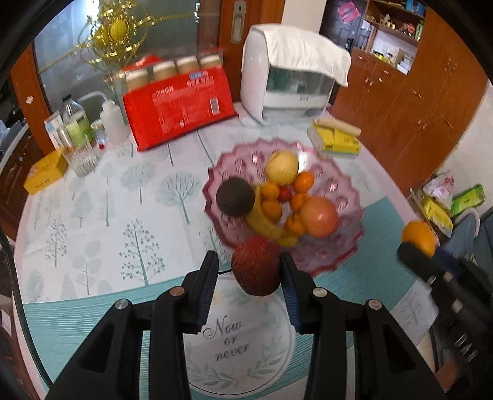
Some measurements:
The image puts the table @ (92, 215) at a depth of 30.6 centimetres.
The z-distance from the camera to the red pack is 39.3 centimetres.
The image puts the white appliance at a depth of 42.9 centimetres.
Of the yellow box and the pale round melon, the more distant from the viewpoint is the yellow box.
